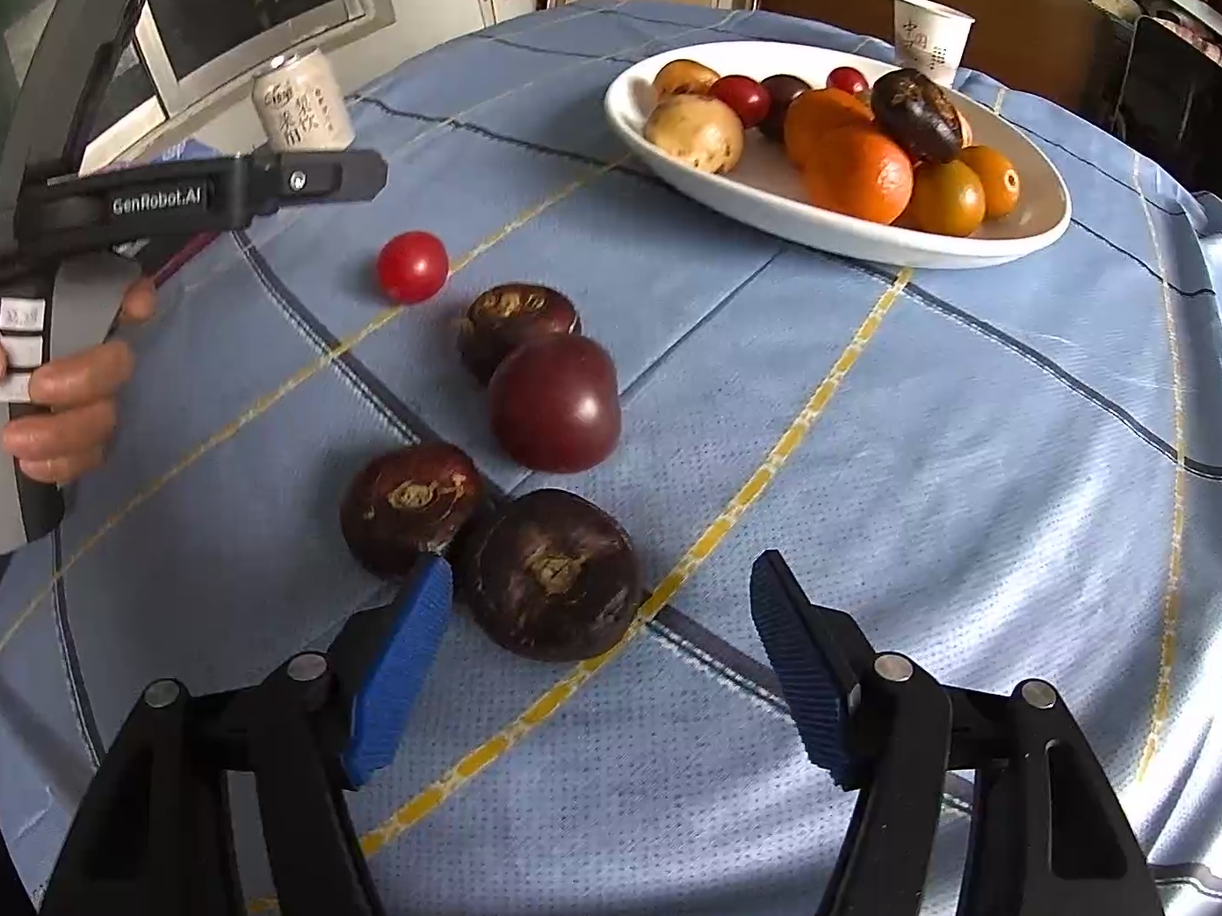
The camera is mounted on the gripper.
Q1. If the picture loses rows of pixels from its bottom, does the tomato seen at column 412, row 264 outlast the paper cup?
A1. no

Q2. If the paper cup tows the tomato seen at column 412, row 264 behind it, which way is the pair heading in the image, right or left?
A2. right

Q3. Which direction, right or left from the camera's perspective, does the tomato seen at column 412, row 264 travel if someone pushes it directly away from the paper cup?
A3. left

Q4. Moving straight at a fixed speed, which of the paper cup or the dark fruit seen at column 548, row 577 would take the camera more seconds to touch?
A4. the paper cup

